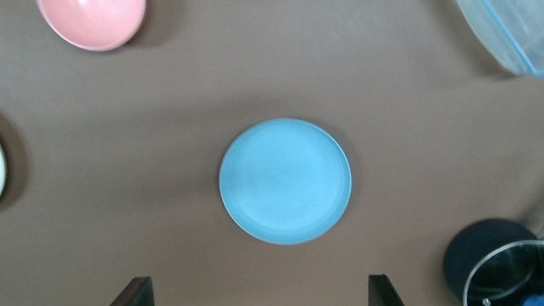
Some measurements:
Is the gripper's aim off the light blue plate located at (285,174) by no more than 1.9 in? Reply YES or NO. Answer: YES
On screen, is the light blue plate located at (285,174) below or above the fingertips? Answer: above
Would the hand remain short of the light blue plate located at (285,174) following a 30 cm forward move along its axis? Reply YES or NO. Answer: YES
